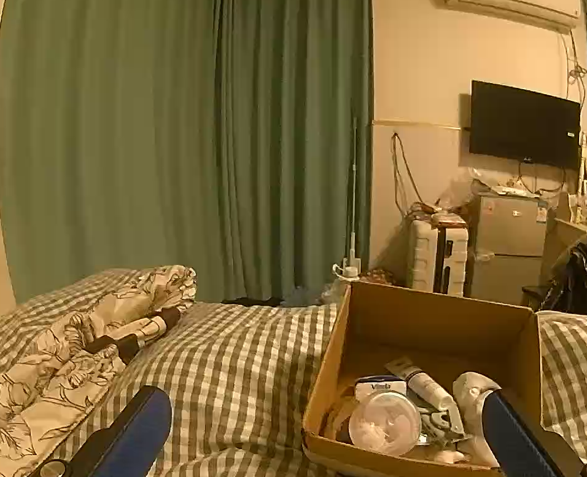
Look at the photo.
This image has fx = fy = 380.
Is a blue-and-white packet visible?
yep
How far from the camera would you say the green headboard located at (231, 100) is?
I can't spot any green headboard.
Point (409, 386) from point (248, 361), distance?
195 mm
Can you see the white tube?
yep
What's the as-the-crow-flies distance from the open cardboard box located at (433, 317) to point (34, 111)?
1120 mm
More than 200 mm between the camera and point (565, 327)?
yep
